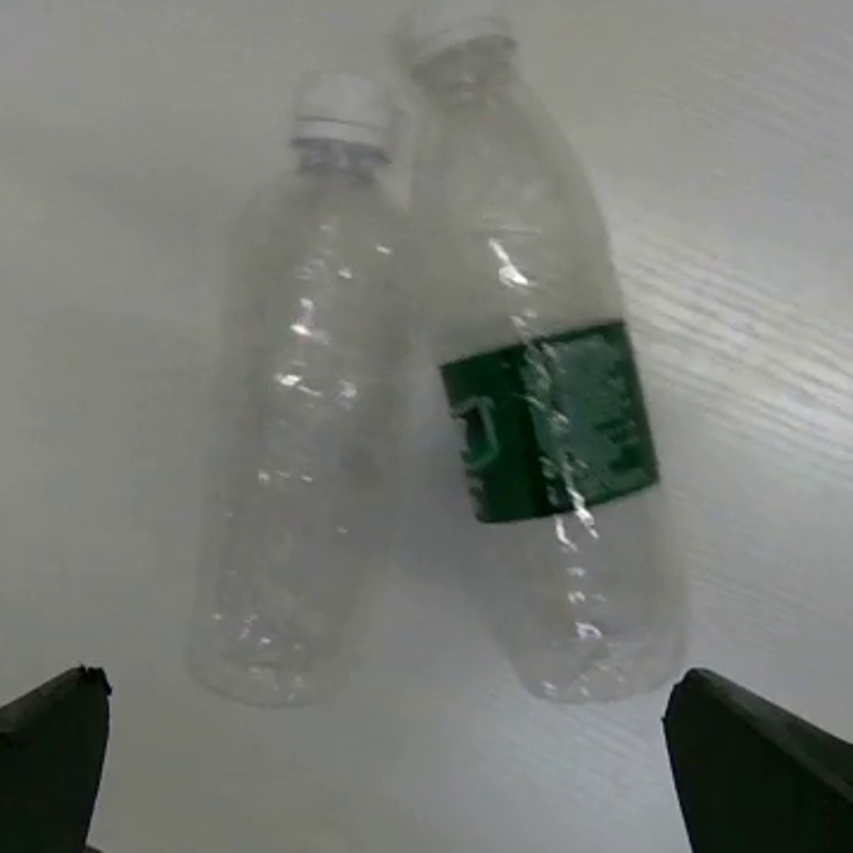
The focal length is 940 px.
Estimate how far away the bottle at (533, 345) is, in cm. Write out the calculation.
Physical span ≈ 5.8 cm
Opposite edges: (441, 368), (623, 324)
Span in pixels = √((623 − 441)² + (368 − 324)²) = 187 px
Distance from the camera = focal length × physical span / span in pixels = 940 × 5.8 / 187 = 29.2 cm
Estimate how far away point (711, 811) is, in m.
0.129
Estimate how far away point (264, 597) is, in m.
0.378
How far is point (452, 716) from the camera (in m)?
0.375
